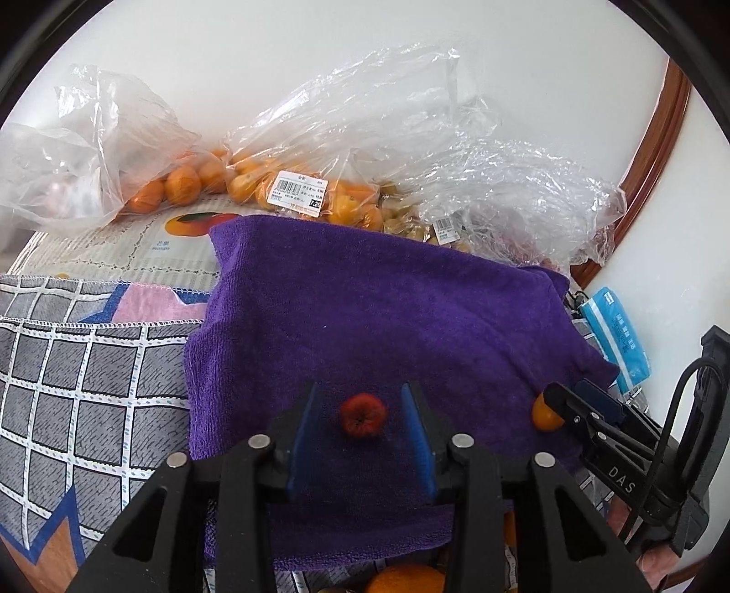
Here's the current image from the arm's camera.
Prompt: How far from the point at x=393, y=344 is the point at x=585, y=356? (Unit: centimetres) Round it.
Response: 22 centimeters

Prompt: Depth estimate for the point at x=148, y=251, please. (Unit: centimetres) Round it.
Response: 17 centimeters

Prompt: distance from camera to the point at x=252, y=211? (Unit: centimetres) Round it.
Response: 25 centimeters

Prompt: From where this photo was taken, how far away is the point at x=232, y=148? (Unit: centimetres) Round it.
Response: 23 centimeters

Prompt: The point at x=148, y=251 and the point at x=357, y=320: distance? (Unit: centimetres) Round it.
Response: 18 centimeters

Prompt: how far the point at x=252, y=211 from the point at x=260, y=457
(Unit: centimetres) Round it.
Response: 24 centimeters

